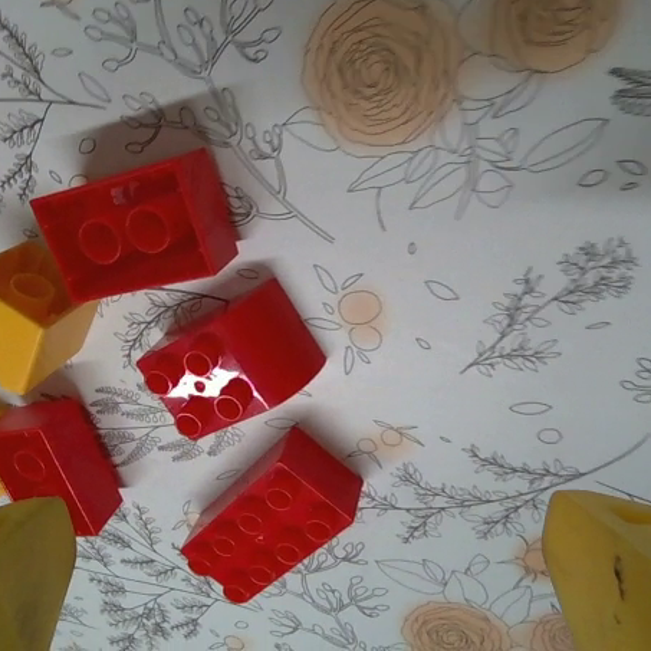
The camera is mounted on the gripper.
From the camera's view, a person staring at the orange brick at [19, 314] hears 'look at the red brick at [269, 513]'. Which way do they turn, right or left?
right

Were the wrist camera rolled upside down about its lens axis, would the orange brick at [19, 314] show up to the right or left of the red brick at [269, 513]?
right

